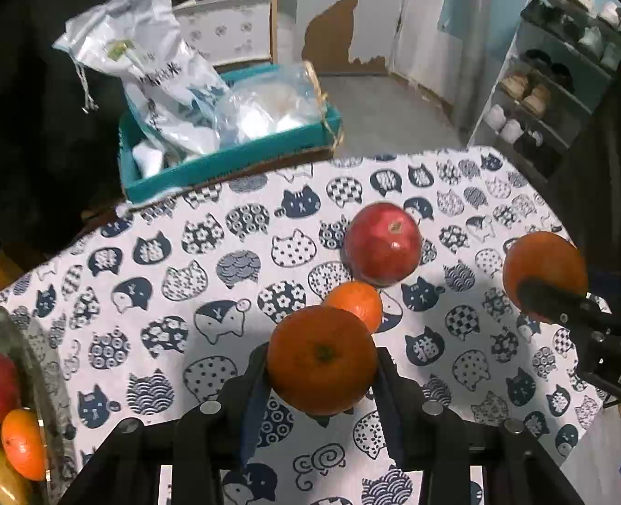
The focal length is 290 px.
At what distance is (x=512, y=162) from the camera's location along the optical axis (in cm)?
86.9

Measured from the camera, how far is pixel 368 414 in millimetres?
188

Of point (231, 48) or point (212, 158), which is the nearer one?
point (212, 158)

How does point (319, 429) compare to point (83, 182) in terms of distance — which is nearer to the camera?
point (319, 429)

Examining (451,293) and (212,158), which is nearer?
(451,293)

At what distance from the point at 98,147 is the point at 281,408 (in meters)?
0.521

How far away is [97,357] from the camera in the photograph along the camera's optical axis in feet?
0.555

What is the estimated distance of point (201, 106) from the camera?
37.6 cm

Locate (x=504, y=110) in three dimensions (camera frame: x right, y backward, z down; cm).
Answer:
(72.3, -79.6, -56.3)

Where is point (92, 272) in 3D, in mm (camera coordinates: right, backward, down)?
(-203, -207, 13)

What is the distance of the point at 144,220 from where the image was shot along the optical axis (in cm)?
24.7

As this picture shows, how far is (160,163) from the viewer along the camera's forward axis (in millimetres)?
396

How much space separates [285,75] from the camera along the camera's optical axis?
0.366 metres

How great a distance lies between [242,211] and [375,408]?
209 mm

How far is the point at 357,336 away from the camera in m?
0.097

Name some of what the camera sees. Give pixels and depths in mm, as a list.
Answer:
- cloth (210, 264): 243 mm

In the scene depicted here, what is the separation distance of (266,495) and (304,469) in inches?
1.36

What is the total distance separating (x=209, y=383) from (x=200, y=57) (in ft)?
1.777
